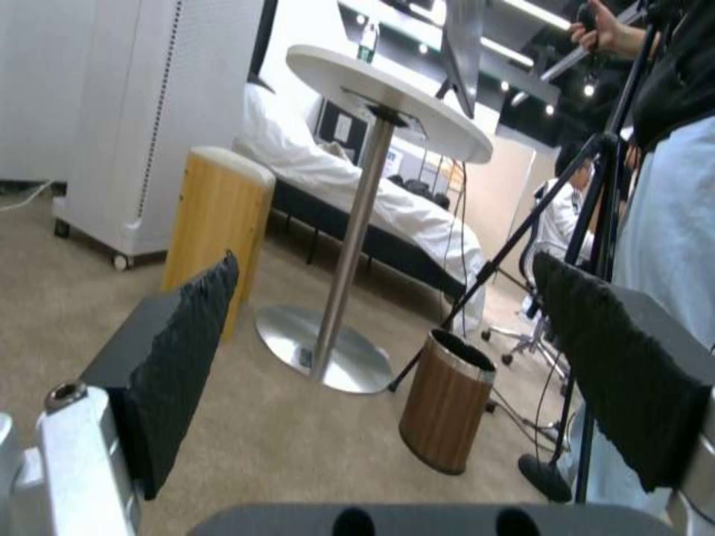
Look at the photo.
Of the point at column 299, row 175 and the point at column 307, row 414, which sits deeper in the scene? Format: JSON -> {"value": "point at column 299, row 175"}
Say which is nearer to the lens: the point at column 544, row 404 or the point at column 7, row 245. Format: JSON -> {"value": "point at column 7, row 245"}
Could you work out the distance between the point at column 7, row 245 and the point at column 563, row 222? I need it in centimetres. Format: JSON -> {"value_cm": 250}
